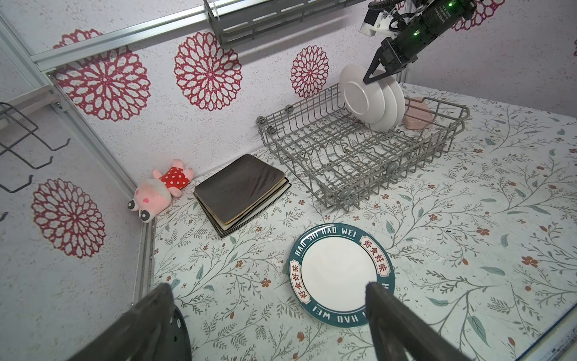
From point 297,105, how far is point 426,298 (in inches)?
26.71

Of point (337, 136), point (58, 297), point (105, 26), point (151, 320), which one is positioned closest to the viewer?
point (151, 320)

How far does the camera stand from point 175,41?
563mm

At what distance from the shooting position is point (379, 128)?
606 millimetres

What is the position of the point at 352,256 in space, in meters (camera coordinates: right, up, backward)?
(0.156, -0.138, -0.386)

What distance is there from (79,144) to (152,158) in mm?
184

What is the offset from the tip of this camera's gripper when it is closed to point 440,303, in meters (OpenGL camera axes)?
(0.264, -0.129, -0.218)

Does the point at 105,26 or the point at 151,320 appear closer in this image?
the point at 151,320

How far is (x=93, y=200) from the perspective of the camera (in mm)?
509

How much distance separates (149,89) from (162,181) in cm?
25.9

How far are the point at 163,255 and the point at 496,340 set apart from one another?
62.1 centimetres

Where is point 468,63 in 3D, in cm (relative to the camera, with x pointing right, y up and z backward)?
(70.4, 38.3, -71.6)

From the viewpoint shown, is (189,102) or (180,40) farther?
(189,102)

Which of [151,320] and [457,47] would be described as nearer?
[151,320]

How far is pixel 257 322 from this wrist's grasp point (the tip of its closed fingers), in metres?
0.319

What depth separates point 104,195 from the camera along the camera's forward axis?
0.562m

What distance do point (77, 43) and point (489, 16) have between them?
115.6cm

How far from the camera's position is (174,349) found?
67 millimetres

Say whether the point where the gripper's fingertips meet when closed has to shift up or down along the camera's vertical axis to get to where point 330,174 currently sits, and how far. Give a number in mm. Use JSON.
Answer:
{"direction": "up", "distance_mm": 64}

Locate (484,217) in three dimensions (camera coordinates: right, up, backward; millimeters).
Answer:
(414, -69, -389)

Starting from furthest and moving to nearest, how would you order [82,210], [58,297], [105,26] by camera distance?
[105,26]
[82,210]
[58,297]

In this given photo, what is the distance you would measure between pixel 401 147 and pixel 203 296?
24.74 inches

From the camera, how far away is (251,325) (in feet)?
1.154

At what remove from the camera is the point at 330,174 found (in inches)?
22.77

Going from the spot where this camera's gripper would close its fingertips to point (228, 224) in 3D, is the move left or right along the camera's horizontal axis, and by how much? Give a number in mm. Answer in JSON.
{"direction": "left", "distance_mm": 97}

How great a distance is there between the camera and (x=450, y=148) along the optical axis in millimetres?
541

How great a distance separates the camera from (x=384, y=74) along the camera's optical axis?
0.479 m
